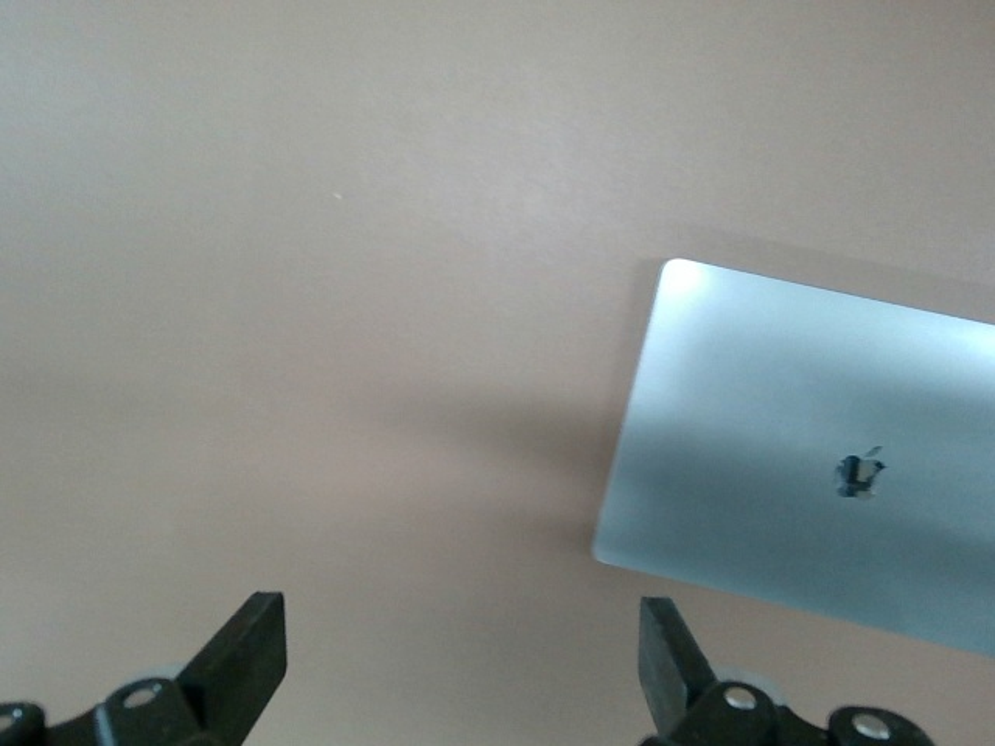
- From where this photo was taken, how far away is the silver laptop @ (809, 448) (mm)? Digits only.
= 388
